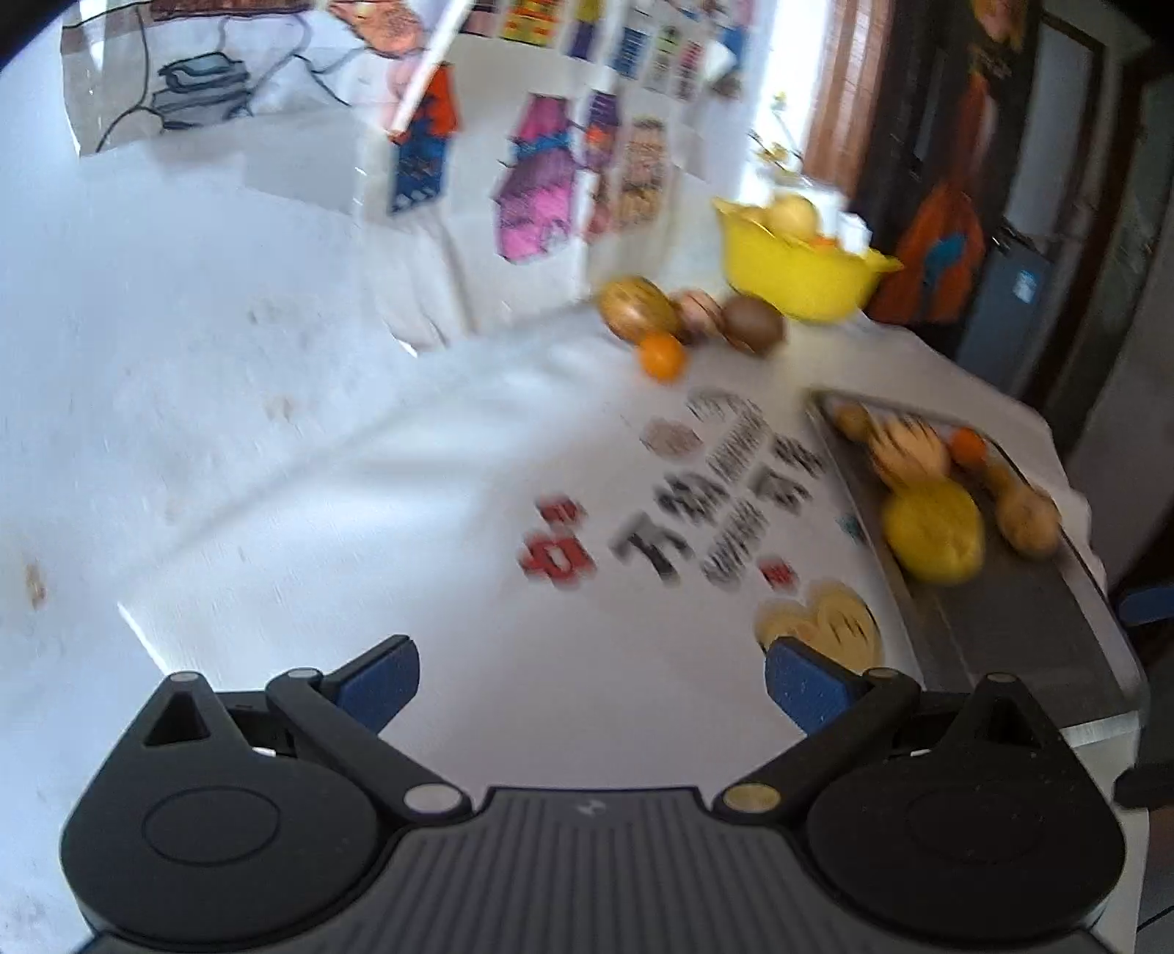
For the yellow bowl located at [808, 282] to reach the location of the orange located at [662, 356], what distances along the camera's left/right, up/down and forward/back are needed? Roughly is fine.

Left by 7 inches, down by 5 inches, back by 5 inches

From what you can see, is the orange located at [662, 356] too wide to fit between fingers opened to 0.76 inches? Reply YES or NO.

YES

